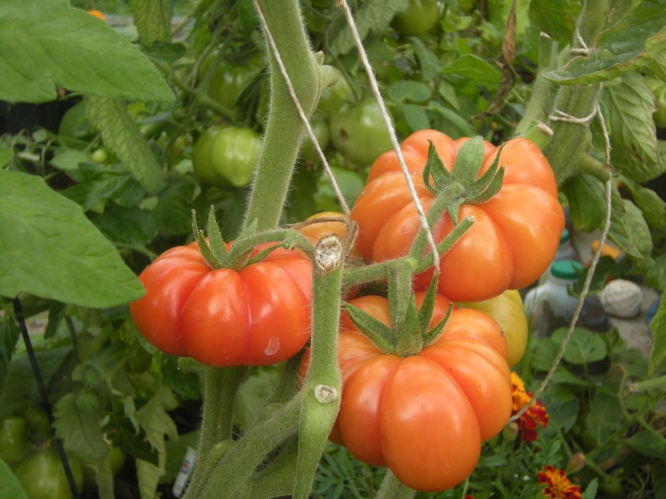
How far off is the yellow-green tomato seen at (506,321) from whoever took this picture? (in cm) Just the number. 60.2
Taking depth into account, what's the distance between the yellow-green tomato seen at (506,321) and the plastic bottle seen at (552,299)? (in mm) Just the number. 528
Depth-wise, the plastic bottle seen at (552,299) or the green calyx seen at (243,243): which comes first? green calyx
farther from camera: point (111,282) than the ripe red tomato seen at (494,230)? No
